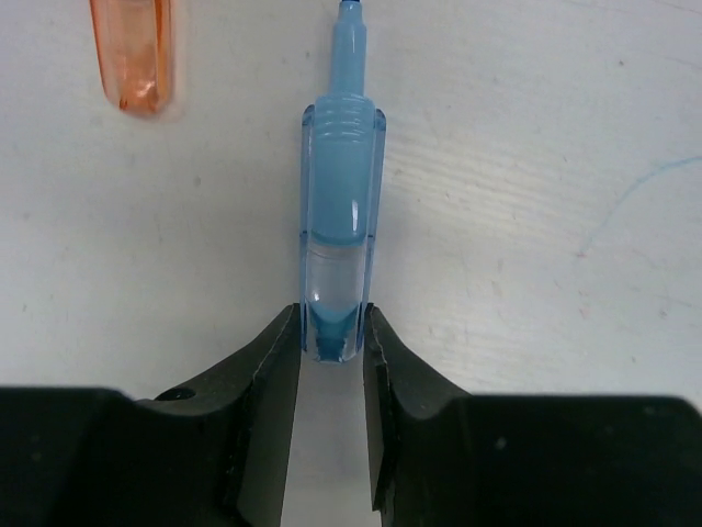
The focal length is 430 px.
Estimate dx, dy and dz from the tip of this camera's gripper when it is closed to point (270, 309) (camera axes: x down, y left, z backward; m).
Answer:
(-0.002, 0.024, -0.011)

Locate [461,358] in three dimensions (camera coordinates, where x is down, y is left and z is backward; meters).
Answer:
(0.034, -0.042, -0.163)

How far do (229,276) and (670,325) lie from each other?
0.168 m

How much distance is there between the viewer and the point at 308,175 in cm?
14.2

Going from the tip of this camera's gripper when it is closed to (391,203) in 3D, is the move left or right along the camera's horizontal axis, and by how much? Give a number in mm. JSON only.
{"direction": "right", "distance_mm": 21}

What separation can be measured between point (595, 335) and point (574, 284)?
0.071 ft

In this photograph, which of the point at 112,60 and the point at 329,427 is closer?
the point at 112,60

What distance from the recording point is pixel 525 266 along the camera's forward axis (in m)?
0.158

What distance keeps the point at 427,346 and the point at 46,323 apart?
5.67 inches

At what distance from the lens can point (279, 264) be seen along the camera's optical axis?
0.518 ft

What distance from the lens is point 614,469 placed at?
31 mm

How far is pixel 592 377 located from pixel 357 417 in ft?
0.304

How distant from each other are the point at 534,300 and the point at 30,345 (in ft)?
0.628

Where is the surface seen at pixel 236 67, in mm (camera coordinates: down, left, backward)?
(-70, 40, -148)

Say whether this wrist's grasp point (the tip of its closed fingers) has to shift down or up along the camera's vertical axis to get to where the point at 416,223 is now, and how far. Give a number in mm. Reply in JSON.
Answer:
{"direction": "up", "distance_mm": 33}

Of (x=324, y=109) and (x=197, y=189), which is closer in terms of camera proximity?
(x=324, y=109)

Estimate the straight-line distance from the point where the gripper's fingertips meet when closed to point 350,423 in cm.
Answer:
4.7

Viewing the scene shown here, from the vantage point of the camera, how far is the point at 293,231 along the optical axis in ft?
0.512

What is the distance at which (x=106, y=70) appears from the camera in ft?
0.464

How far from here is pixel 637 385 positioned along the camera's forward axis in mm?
165

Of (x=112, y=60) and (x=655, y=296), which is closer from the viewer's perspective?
(x=112, y=60)

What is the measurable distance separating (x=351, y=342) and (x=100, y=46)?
128 millimetres

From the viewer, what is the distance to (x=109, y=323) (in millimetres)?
161

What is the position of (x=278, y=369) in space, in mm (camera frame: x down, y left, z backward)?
(22, 17, -97)

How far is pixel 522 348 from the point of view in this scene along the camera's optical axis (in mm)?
163
